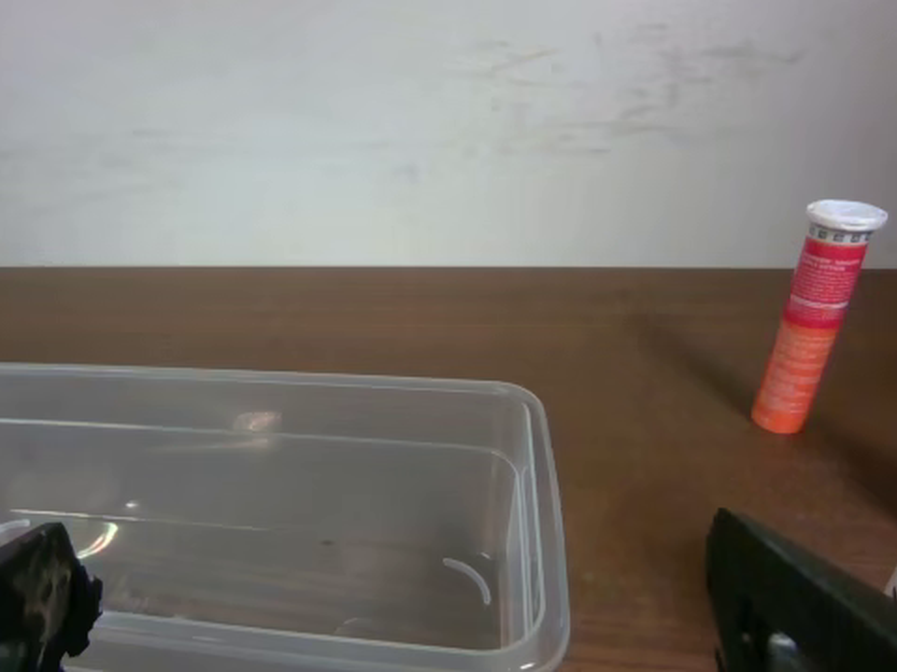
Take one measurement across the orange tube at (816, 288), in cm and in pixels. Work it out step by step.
Actual span ≈ 14.0 cm
Opposite edges: (760, 426), (852, 202)
Span in the image = √((852 - 760)² + (426 - 202)²) = 242 px
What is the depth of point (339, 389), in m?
0.275
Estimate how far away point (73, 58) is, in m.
0.586
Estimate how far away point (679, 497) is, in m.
0.330
